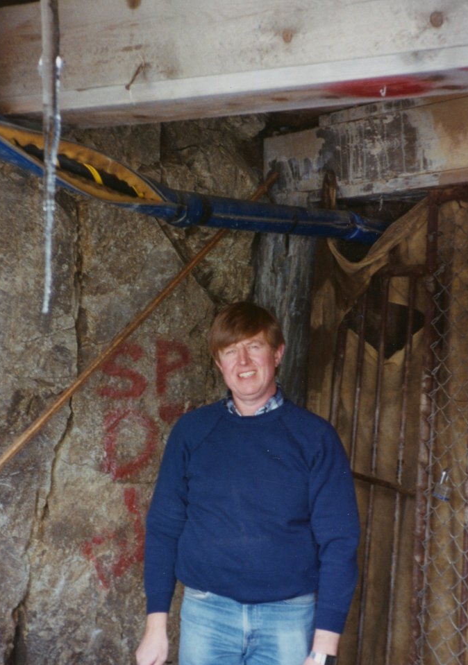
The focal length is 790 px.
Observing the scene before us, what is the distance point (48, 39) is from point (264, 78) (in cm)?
69

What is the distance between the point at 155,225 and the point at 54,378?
33.5 inches

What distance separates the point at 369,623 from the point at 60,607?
1418 millimetres

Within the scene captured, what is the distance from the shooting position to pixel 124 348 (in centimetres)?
348

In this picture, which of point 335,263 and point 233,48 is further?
point 335,263

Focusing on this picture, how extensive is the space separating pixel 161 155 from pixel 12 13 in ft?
4.11

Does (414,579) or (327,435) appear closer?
(327,435)

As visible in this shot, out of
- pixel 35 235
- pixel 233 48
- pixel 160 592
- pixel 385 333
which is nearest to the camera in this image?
pixel 233 48

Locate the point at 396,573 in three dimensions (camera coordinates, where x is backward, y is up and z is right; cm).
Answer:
(-357, -108, 73)

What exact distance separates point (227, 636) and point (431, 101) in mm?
2300

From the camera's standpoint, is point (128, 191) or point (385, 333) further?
point (385, 333)

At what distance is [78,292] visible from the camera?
3359 millimetres

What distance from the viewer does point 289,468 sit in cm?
256

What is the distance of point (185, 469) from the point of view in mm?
2741

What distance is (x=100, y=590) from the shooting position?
340 cm

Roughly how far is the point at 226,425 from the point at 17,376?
37.8 inches

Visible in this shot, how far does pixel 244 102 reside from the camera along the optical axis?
240 cm

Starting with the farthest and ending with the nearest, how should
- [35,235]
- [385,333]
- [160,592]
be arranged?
[385,333], [35,235], [160,592]

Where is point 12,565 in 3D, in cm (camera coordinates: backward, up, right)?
(-315, -94, -89)

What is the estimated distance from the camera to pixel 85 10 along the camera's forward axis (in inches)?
95.9

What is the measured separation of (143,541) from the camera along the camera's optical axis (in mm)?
3545

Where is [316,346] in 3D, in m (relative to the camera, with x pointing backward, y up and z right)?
(-4.12, -0.07, 0.43)

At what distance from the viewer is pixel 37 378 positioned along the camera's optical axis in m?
3.21
